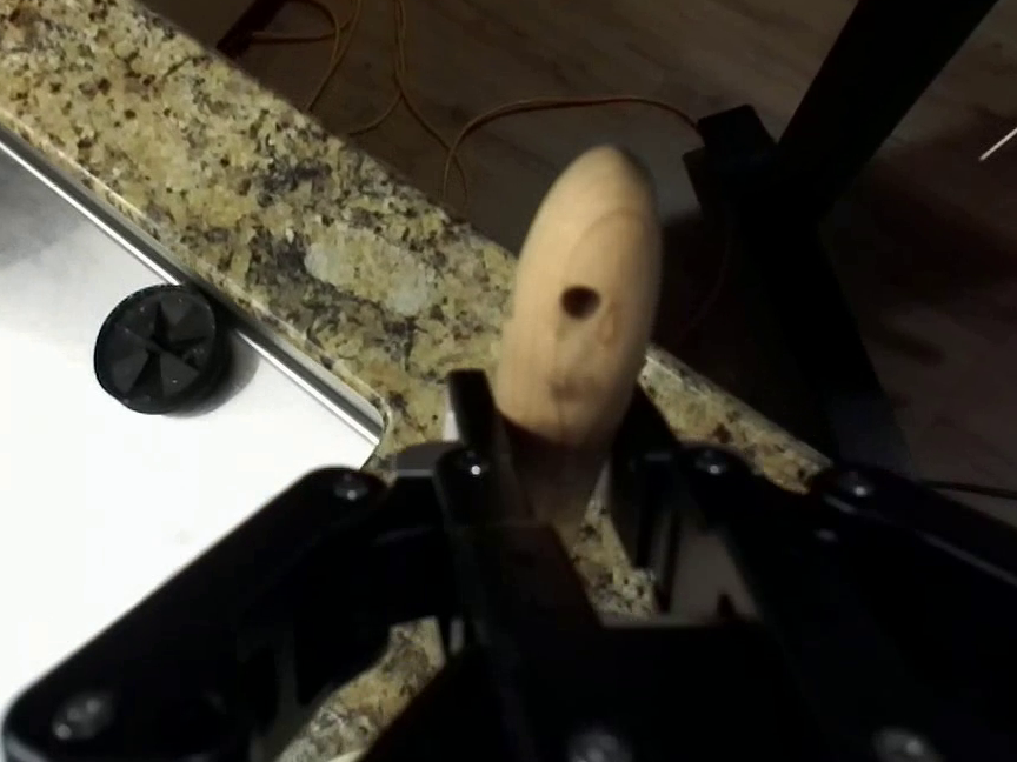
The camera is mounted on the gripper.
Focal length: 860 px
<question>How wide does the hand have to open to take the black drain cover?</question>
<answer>8.6 cm</answer>
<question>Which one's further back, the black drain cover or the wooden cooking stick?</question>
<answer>the black drain cover</answer>
